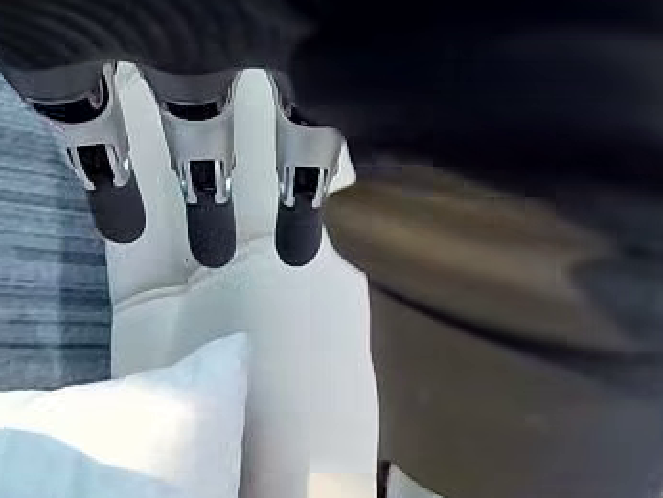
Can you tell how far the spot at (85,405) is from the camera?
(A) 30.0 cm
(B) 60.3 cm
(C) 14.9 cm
(A) 30.0 cm
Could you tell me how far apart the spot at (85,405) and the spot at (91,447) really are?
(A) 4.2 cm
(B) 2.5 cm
(B) 2.5 cm
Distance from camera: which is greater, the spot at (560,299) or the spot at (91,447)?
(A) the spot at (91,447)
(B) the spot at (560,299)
(A) the spot at (91,447)
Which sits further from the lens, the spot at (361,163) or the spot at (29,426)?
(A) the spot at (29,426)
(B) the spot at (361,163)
(A) the spot at (29,426)
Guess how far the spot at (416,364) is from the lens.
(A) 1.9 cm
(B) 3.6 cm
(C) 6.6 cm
(C) 6.6 cm
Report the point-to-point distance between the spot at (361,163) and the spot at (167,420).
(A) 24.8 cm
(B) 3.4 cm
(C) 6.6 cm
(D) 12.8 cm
(A) 24.8 cm
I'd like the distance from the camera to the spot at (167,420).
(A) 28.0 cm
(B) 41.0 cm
(A) 28.0 cm
